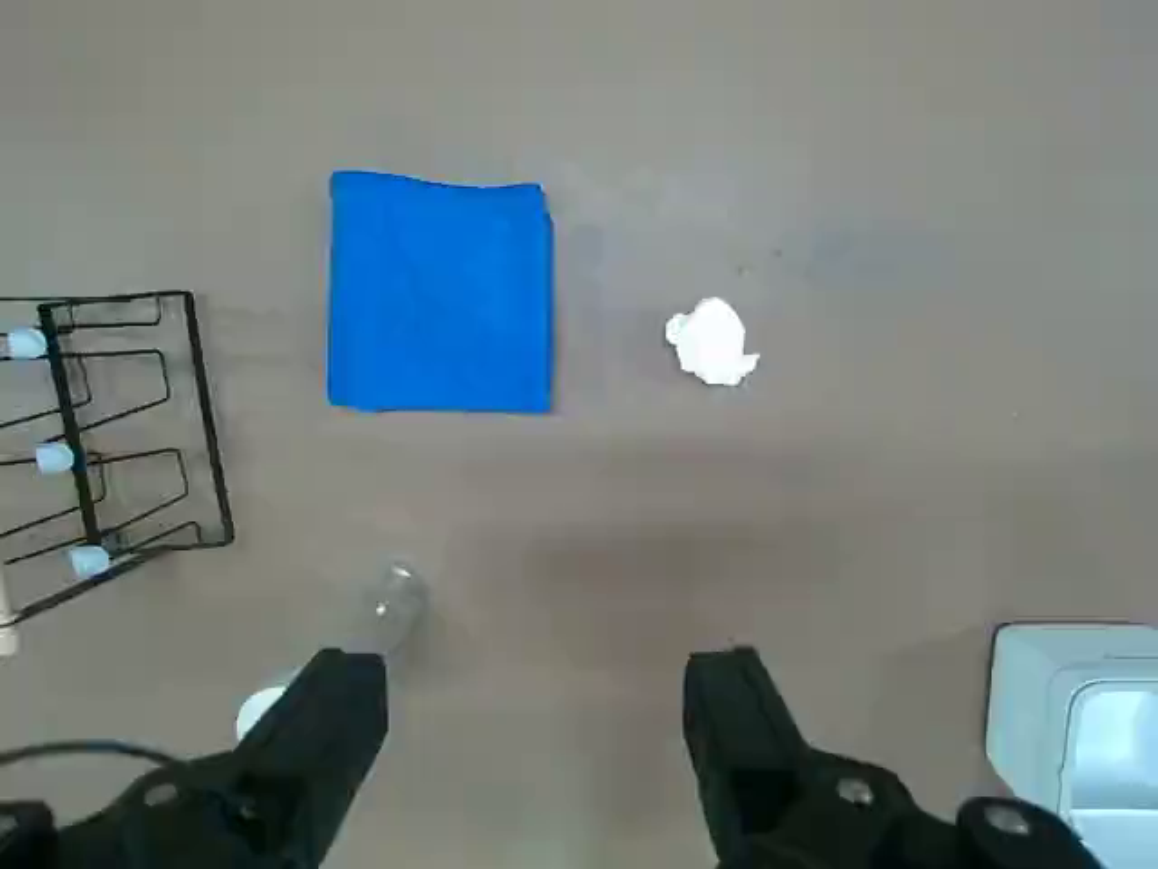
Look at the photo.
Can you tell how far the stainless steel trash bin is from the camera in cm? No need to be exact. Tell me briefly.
The stainless steel trash bin sits about 52 cm away.
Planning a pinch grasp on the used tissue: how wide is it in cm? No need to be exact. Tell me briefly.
6 cm
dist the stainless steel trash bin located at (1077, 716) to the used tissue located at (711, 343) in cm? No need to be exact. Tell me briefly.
Roughly 39 cm.
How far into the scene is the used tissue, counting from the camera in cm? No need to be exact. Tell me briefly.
Around 58 cm.
